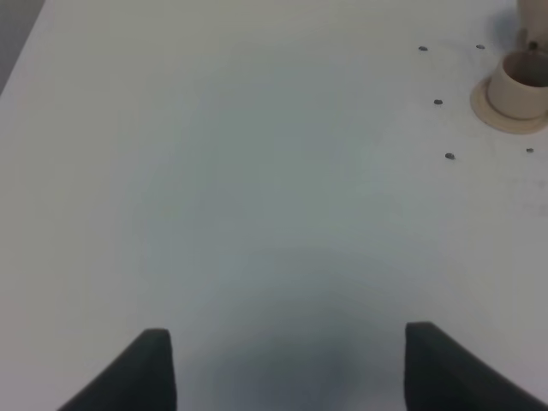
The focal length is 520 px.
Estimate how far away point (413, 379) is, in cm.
11.8
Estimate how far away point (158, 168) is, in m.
0.37
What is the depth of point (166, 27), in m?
0.47
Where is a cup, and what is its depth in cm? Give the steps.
Pixel: (518, 85)
Opposite edges: (517, 51), (517, 118)
Span in pixels = 118 - 51 = 67 px
Actual span ≈ 5.0 cm
Distance from the camera = focal length × actual span / span in pixels = 520 × 5.0 / 67 = 38.8 cm
